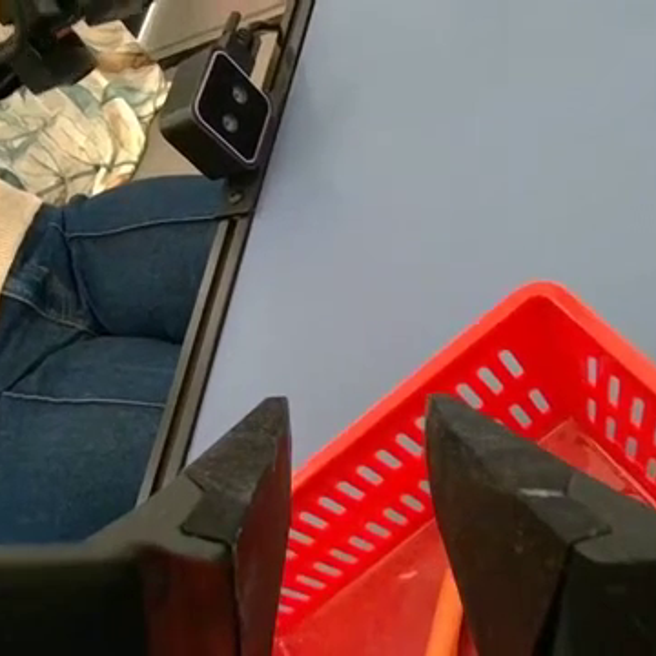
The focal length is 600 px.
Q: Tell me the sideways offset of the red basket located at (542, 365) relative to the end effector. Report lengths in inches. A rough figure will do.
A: My estimate is 2 in to the right.
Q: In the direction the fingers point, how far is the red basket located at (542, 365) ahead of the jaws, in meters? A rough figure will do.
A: Roughly 0.05 m ahead of the tips.
